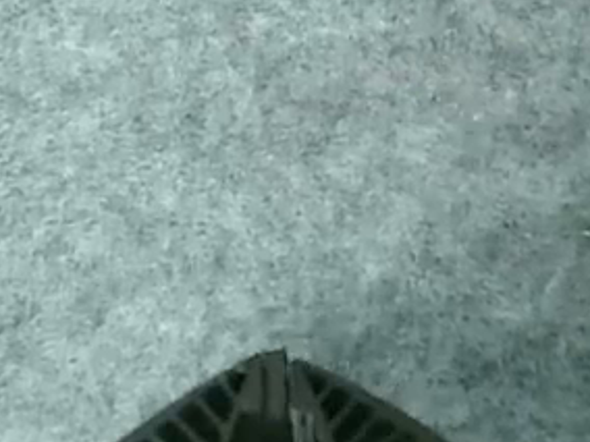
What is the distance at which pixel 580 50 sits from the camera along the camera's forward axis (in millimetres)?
184

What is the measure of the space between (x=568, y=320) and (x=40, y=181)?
10.4 centimetres

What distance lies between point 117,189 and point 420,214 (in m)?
0.06

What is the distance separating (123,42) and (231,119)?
29 mm

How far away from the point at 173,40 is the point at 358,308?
0.225 ft

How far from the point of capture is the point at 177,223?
0.18m

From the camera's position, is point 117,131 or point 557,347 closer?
point 557,347

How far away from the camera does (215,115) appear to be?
0.614 feet

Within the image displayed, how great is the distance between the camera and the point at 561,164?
0.18m

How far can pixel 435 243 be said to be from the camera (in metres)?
0.17

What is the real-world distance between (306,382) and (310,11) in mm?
98

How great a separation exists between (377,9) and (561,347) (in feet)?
0.26

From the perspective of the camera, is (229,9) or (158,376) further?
(229,9)

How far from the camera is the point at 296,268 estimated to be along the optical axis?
17.4 centimetres

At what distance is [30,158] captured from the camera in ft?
0.62

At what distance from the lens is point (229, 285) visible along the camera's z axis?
17.4 cm

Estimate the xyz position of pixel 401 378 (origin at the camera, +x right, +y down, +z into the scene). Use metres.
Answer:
(0.019, 0.028, 0.165)

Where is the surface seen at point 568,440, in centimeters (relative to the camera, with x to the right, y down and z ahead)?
(4.7, 3.8, 15.8)

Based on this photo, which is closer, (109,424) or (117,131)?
(109,424)

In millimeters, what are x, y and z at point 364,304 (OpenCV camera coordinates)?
(13, 15, 170)

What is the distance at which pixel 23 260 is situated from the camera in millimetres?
180
